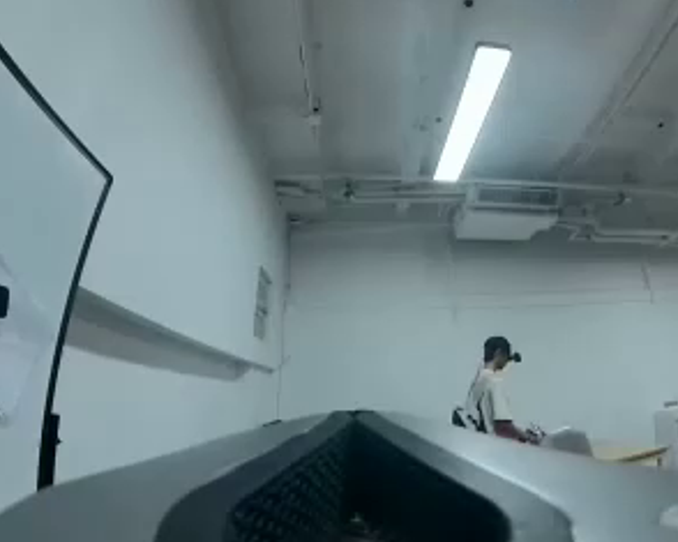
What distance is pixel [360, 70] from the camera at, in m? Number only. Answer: 2.29
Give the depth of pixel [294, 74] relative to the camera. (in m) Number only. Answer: 2.15
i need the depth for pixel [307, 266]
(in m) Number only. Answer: 3.68
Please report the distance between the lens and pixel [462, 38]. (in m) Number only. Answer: 2.01
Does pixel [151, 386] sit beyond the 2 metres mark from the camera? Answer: No.
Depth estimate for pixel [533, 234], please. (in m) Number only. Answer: 3.39
